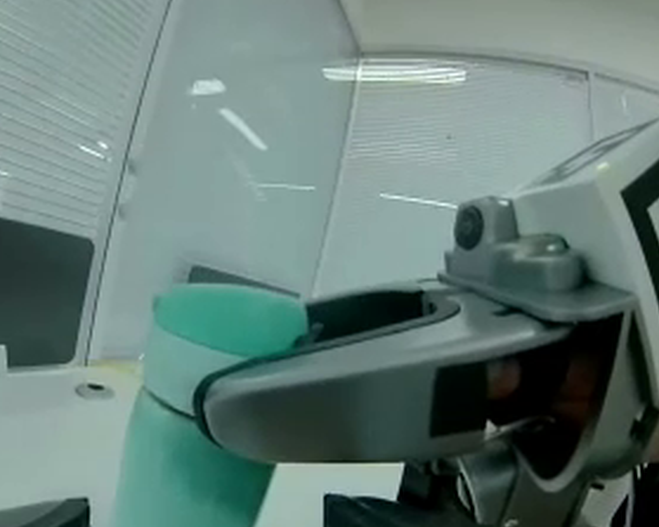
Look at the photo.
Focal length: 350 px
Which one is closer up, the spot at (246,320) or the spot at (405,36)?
spot at (246,320)
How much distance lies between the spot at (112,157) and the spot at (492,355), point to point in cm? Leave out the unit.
70.3
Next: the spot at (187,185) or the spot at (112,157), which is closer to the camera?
spot at (112,157)
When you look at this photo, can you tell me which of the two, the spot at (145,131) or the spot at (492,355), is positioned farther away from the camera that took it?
spot at (145,131)
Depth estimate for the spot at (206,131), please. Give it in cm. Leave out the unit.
85.0
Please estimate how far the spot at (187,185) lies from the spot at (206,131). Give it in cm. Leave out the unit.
15.5
